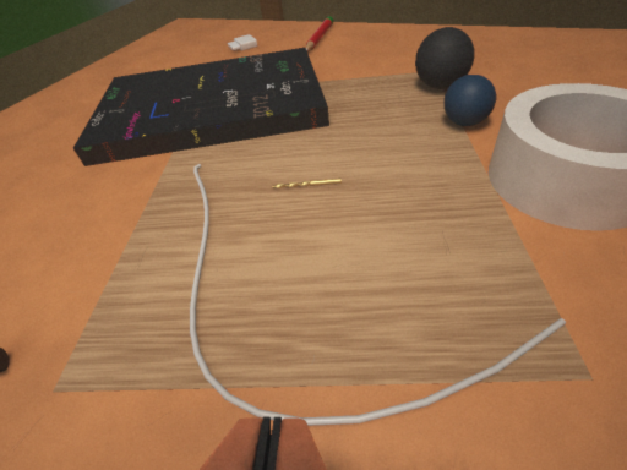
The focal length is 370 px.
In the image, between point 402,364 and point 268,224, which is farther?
point 268,224

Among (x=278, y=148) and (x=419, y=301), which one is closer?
(x=419, y=301)

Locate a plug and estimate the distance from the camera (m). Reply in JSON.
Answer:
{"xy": [243, 43], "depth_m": 0.526}

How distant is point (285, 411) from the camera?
17.9 centimetres

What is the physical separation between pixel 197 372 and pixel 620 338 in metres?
0.218

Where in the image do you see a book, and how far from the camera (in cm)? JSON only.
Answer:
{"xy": [203, 107], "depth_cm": 37.2}

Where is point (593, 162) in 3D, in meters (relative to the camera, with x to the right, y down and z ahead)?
(0.159, -0.041, 0.211)

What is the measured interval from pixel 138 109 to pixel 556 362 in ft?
1.342

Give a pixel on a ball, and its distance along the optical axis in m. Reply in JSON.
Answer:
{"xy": [469, 99], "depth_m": 0.307}

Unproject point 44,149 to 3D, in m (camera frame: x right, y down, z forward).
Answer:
(-0.280, -0.089, 0.386)

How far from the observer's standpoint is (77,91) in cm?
48.9

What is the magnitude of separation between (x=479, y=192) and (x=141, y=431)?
0.259 m

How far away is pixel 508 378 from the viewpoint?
179 mm

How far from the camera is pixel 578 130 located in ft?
0.929

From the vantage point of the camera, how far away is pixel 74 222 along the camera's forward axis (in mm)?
297

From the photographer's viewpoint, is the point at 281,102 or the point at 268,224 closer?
the point at 268,224

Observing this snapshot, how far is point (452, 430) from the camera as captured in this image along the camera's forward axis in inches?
6.55

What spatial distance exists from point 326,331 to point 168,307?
9.9 centimetres

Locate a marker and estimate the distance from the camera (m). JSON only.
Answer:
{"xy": [319, 33], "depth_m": 0.520}

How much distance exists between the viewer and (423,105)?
1.219 ft

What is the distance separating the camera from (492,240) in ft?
0.789
